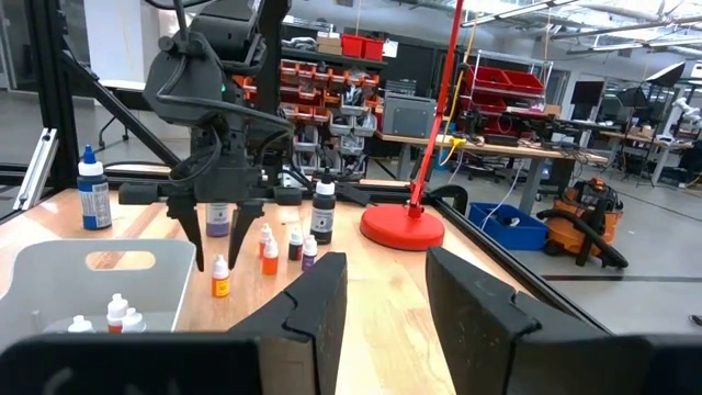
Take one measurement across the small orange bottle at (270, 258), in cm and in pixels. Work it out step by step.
Actual size ~ 4.6 cm
Opposite edges: (270, 238), (270, 274)
Apparent size = 274 - 238 = 36 px
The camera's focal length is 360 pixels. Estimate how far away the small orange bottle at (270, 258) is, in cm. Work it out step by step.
Distance from the camera = focal length * actual size / apparent size = 360 * 4.6 / 36 = 46.0 cm
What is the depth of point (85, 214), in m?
0.49
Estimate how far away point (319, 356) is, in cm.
6.1
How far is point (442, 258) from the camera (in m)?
0.09
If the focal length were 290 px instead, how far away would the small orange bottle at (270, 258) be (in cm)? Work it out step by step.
Distance from the camera = focal length * actual size / apparent size = 290 * 4.6 / 36 = 37.1 cm
